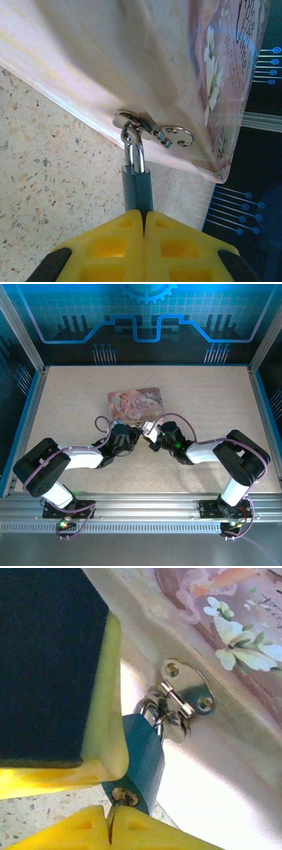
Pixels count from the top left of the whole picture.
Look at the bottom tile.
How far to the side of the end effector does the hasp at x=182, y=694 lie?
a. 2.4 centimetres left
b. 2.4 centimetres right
b
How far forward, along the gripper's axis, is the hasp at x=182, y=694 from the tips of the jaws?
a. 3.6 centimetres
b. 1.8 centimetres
a
